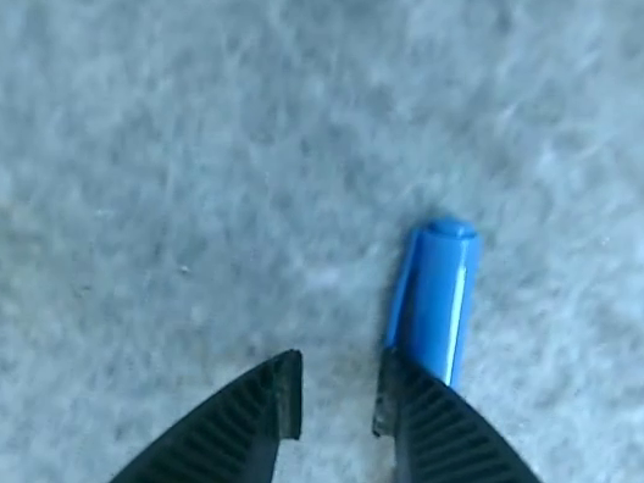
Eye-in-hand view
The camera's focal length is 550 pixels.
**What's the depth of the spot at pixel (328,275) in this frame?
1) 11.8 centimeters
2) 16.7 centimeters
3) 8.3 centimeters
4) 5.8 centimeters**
1

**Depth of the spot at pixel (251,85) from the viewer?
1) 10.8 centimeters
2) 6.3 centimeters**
1

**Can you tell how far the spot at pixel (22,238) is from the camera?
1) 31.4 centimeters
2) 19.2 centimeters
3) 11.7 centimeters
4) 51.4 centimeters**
3

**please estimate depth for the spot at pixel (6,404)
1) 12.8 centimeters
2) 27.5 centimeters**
1

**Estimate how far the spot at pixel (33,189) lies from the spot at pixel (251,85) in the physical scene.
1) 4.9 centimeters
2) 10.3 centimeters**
1

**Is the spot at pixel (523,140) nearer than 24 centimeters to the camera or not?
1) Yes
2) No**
1

